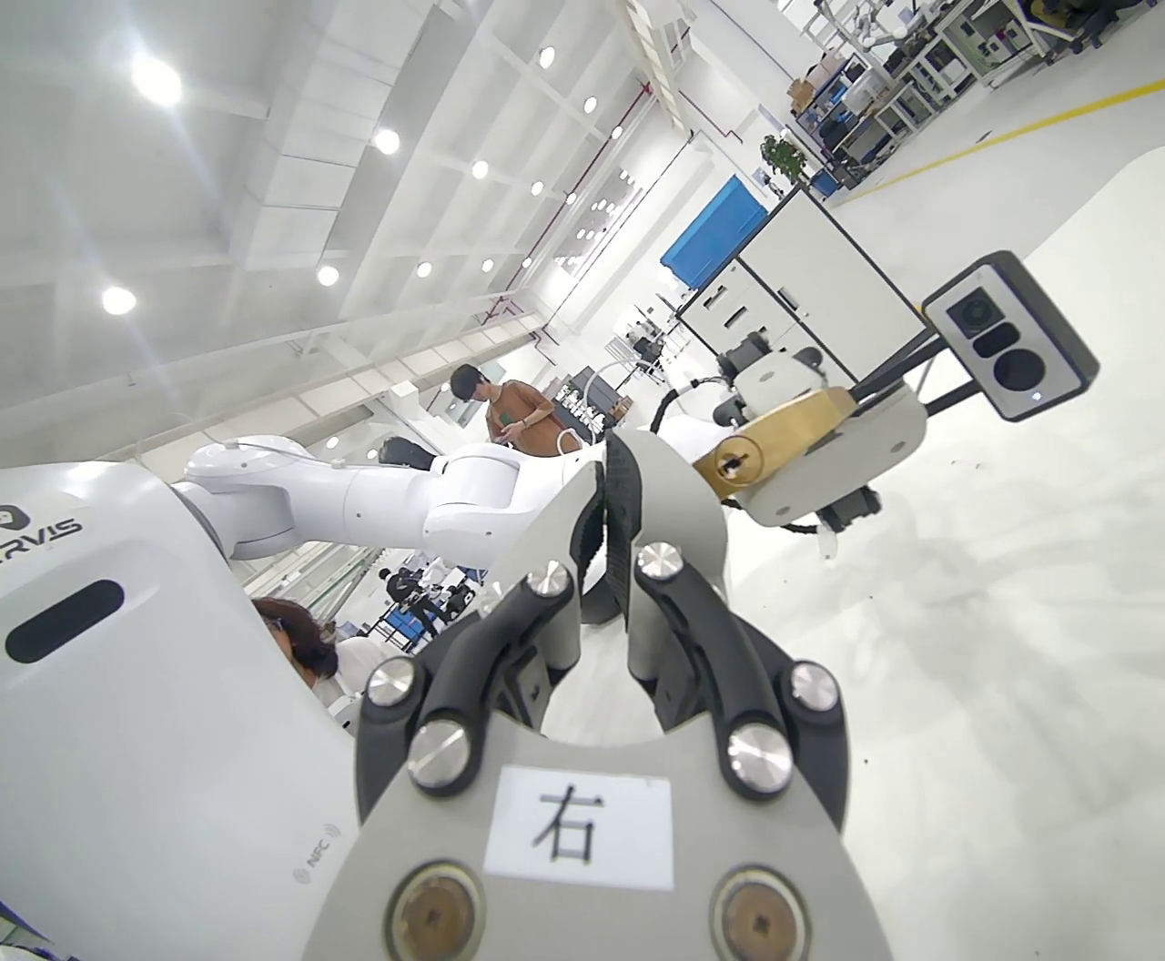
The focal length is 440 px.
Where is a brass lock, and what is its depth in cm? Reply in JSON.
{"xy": [774, 438], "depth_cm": 12.0}
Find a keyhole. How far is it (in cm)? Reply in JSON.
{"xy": [728, 467], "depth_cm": 12.9}
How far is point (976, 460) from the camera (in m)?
0.316
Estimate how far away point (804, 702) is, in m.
0.065
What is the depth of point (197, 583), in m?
0.325
